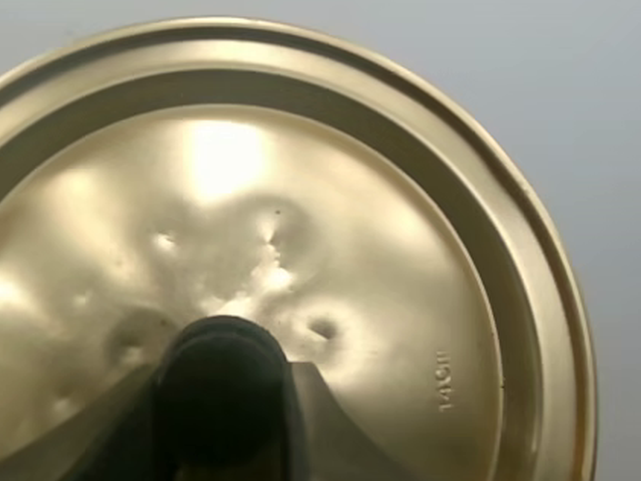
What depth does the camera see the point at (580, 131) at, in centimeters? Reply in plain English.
The point at (580, 131) lies at roughly 42.1 cm from the camera.
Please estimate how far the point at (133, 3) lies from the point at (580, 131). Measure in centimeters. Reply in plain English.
The estimated distance from the point at (580, 131) to the point at (133, 3) is 32.8 cm.
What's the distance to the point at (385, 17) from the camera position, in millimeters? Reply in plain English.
From where the picture was taken, the point at (385, 17) is about 419 mm away.
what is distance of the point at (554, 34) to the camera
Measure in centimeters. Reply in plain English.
The camera sees the point at (554, 34) at a depth of 42.4 cm.
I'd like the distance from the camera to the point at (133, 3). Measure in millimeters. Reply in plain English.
The range from the camera to the point at (133, 3) is 413 mm.
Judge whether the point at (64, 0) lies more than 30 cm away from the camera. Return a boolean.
True
